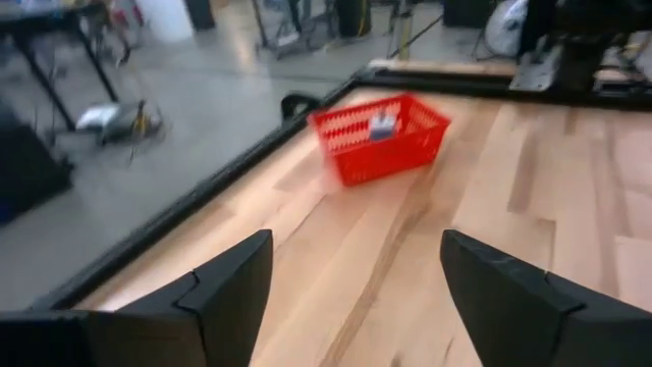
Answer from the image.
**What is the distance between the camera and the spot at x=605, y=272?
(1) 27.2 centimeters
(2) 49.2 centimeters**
1

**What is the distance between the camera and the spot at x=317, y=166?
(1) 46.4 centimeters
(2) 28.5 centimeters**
1

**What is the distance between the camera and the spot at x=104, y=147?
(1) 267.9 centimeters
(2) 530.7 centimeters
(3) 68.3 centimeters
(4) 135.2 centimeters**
1

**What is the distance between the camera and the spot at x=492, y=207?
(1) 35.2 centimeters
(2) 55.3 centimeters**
1

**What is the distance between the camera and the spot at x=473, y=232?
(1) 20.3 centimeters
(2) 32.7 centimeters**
2

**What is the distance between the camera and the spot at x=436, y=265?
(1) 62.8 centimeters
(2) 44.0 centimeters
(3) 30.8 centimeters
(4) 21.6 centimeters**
3

